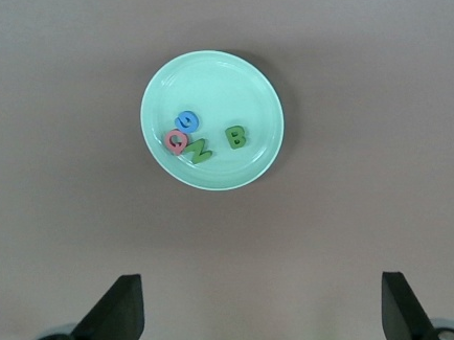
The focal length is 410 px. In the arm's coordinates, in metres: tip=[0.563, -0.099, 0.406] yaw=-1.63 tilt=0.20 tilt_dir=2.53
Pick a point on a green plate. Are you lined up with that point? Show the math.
Green plate: at (213, 84)
Spot straight below the gripper: (309, 92)
Error right in the image: about -0.131 m
Error up in the image: about 0.011 m
Image right, in the arm's axes = (cos(yaw), sin(yaw)) = (cos(-1.63), sin(-1.63)) = (-0.059, -0.998)
Image up, in the arm's axes = (-sin(yaw), cos(yaw)) = (0.998, -0.059)
Move = error right * image right + error up * image up = -0.131 * (-0.059, -0.998) + 0.011 * (0.998, -0.059) = (0.019, 0.130) m
Goal = tip + move = (0.563, -0.099) + (0.019, 0.130) = (0.582, 0.031) m
Length of the move = sqrt(0.019^2 + 0.130^2) = 0.131 m
Lined up (within 0.02 m)? 0.131 >= 0.02, so no
